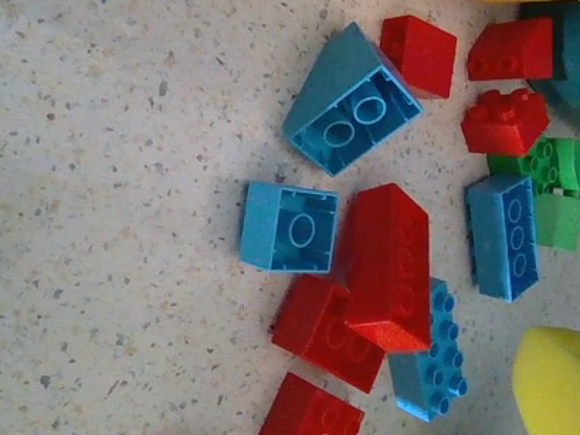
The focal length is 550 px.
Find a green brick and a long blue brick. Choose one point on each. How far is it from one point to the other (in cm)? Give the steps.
Green brick: at (558, 211), depth ~ 32.4 cm
Long blue brick: at (501, 200), depth ~ 28.8 cm
Offset in the image plane ~ 5.3 cm
Depth offset = 32.4 - 28.8 = 3.6 cm
Distance = sqrt(offset in the image plane**2 + depth offset**2) = sqrt(5.3**2 + 3.6**2) = 6.4 cm
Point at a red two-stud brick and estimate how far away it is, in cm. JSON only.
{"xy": [309, 431], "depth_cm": 22.2}
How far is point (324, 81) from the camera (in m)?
0.23
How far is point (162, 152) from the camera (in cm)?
19.8
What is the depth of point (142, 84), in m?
0.19
